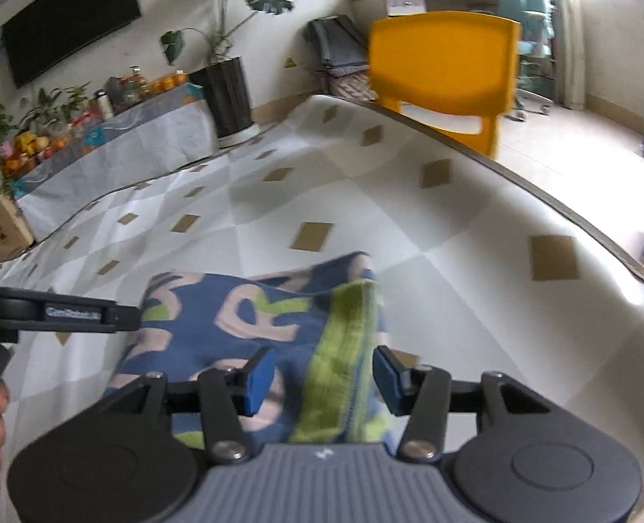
Operator: Is the garment @ 230,313 in excess of 37 cm from the lens? Answer yes or no.
Robot: No
Operator: Which is at less depth: the spot at pixel 422,16 or the potted plant @ 226,92? Answer in a sentence.
Robot: The spot at pixel 422,16 sits closer.
Operator: distance from camera to the spot at pixel 143,126? Tell me briefly.
Robot: Approximately 133.2 cm.
